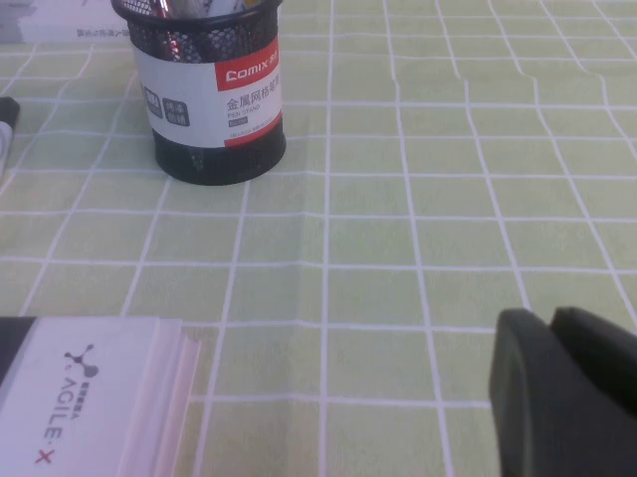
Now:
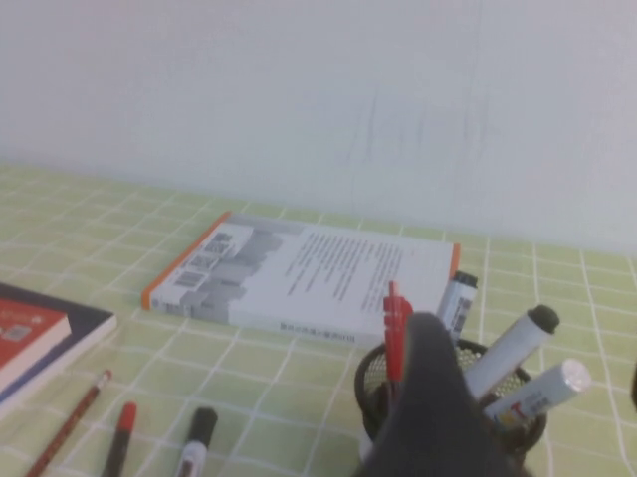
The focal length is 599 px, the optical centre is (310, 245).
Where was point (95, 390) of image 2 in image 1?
out of view
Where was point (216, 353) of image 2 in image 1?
[14, 66]
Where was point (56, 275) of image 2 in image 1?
out of view
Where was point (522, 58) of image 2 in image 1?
out of view
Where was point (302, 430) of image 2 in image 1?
[106, 104]
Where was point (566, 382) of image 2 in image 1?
out of view
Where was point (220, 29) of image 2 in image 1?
out of view
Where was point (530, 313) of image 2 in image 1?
out of view
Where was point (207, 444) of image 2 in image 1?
[11, 123]
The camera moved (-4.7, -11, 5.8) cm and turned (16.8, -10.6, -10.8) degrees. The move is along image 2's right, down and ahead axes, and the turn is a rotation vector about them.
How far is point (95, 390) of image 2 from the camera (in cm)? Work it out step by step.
Match in image 1: out of view, so can't triangulate
Depth by eye ≈ 42.2 cm
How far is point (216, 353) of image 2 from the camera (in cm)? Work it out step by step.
Match in image 1: (14, 66)
Lens distortion: small
Corrected for the turn = (14, 66) rotated by (-16.8, 10.6, 10.8) degrees = (171, 215)
Disparity in y = 215 - 353 = -138 px
Pixels from centre = 215 - 245 = -30 px
Depth = (focal length * move down - pixels from centre * move ahead) / disparity = (599 * (-11) - (-30) * 5.8) / (-138) = (-6589 - (-174)) / (-138) = -6415 / (-138) = 46.5 cm
